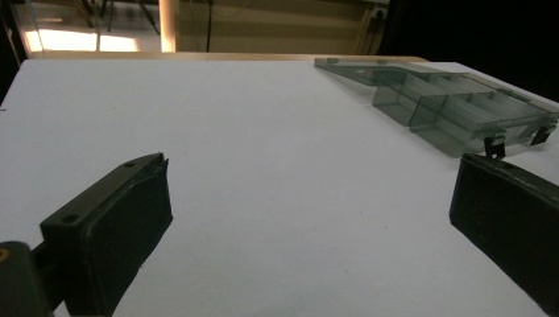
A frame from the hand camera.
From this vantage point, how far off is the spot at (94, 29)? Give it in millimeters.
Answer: 2163 mm
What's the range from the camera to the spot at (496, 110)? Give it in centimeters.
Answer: 36.0 cm
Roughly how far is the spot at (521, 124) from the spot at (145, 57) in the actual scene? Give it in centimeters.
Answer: 48.8 cm
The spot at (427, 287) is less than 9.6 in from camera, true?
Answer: yes
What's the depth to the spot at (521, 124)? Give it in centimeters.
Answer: 30.1 cm
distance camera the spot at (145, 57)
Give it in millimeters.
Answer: 426 mm
